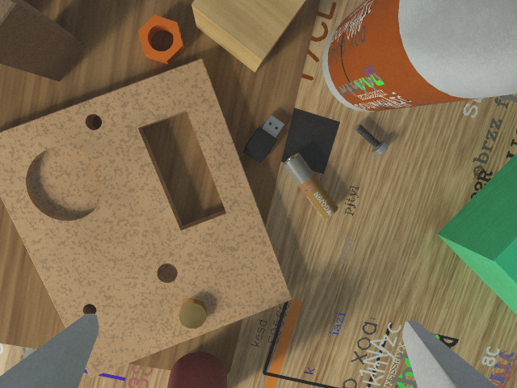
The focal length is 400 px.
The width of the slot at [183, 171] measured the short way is 3.4 cm.
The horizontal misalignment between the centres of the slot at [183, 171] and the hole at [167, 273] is 7.3 cm.
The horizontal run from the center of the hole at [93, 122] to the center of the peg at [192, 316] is 14.8 cm.
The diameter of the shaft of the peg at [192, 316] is 1.9 cm.
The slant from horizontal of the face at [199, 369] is 90°.
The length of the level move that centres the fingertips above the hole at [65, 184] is 11.0 cm.
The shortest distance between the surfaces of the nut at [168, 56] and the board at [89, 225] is 0.6 cm.
